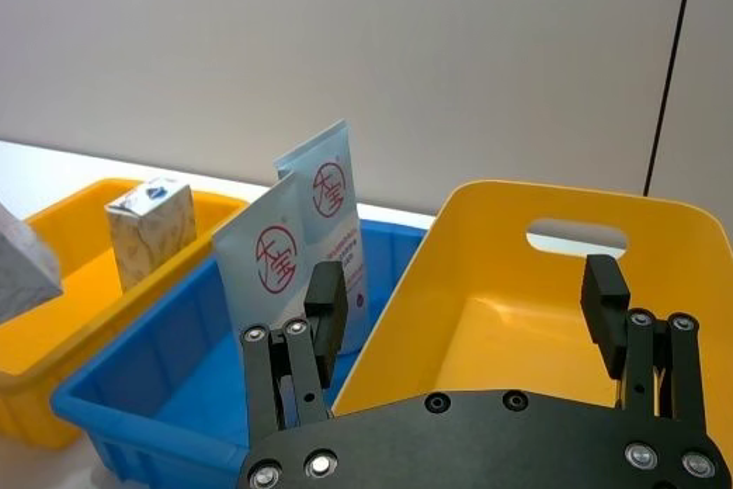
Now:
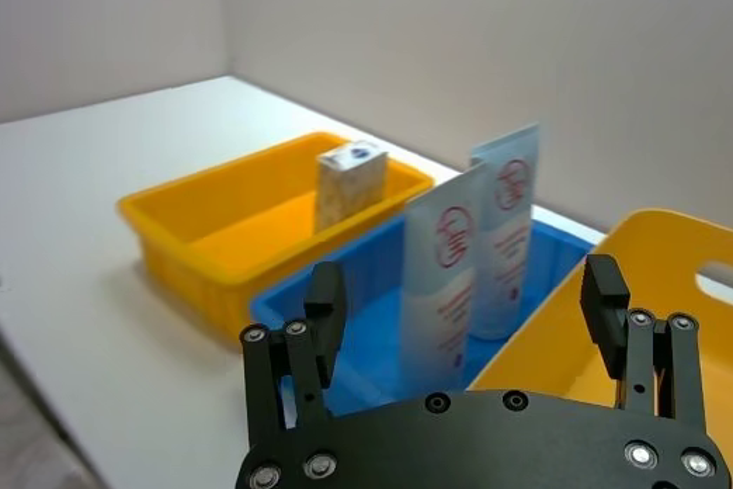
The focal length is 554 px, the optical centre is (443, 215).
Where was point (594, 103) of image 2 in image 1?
[394, 92]
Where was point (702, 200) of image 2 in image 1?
[514, 164]
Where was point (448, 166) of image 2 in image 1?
[259, 184]
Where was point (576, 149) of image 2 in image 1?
[388, 141]
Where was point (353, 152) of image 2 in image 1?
[148, 193]
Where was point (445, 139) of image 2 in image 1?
[253, 159]
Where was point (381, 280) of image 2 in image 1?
[213, 324]
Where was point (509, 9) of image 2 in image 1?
[286, 11]
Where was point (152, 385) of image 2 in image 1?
out of view
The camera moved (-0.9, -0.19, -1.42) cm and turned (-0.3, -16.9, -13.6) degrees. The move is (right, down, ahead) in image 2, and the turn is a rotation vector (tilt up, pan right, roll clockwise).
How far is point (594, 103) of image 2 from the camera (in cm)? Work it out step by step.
Match in image 1: (394, 92)
Lens distortion: small
With the camera's turn undone = (394, 92) rotated by (0.3, 16.9, 13.6) degrees = (590, 97)
Shift in y = 97 − 103 = -6 px, too small to triangulate
Depth ≈ 54.2 cm
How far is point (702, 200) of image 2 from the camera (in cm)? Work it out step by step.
Match in image 1: (514, 164)
Lens distortion: small
With the camera's turn undone = (514, 164) rotated by (0.3, 16.9, 13.6) degrees = (702, 197)
Shift in y = 197 − 200 = -3 px, too small to triangulate
Depth ≈ 50.5 cm
